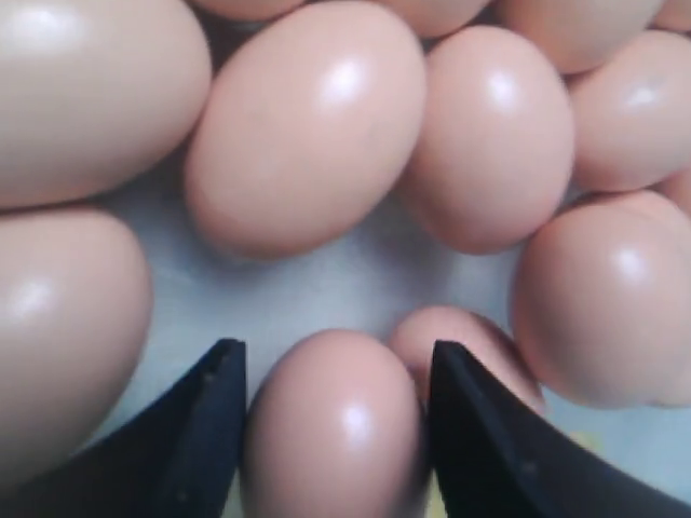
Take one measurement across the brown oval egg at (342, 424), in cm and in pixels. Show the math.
Physical size: about 3.5 cm
Edge pixels: (248, 424), (420, 424)
Apparent size = 420 - 248 = 172 px
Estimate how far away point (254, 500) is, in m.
0.10
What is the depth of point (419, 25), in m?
0.11
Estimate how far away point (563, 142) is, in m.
0.12
